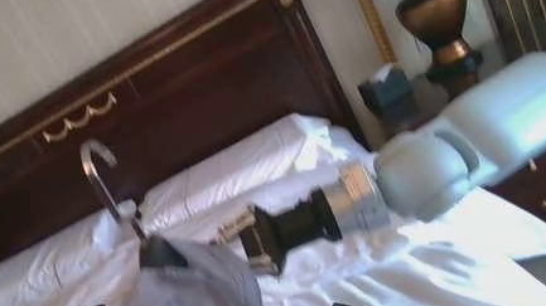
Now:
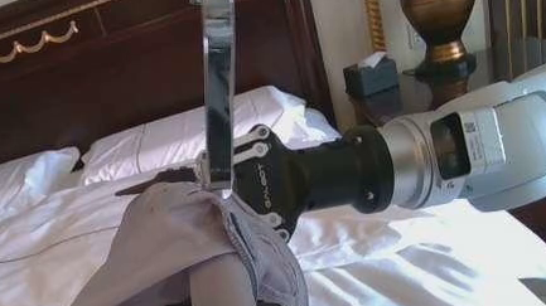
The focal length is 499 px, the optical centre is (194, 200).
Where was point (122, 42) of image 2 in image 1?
[156, 101]
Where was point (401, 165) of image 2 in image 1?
[345, 205]
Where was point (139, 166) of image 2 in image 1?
[188, 210]
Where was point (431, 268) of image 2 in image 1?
[437, 263]
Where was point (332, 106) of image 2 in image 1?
[355, 119]
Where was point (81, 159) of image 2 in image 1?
[138, 210]
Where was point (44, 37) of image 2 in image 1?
[89, 111]
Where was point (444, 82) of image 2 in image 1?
[455, 79]
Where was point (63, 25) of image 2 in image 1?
[103, 98]
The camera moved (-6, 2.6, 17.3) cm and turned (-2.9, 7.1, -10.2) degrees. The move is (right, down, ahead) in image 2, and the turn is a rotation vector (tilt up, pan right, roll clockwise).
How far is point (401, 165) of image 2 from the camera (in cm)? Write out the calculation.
Same point in image 1: (345, 205)
Lens distortion: small
Without the rotation = (345, 205) rotated by (2.9, -7.1, 10.2) degrees = (279, 201)
Disparity in x = 279 - 401 = -122 px
Pixels from centre = 279 - 194 = 85 px
Depth = (focal length * move right - pixels from centre * move ahead) / disparity = (499 * (-6) - 85 * 17.3) / (-122) = (-2994 - 1470.5) / (-122) = -4464.5 / (-122) = 36.6 cm
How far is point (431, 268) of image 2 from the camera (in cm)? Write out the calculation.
Same point in image 1: (437, 263)
Lens distortion: small
Without the rotation = (437, 263) rotated by (2.9, -7.1, 10.2) degrees = (352, 270)
Disparity in x = 352 - 431 = -79 px
Pixels from centre = 352 - 194 = 158 px
Depth = (focal length * move right - pixels from centre * move ahead) / disparity = (499 * (-6) - 158 * 17.3) / (-79) = (-2994 - 2733.4) / (-79) = -5727.4 / (-79) = 72.5 cm
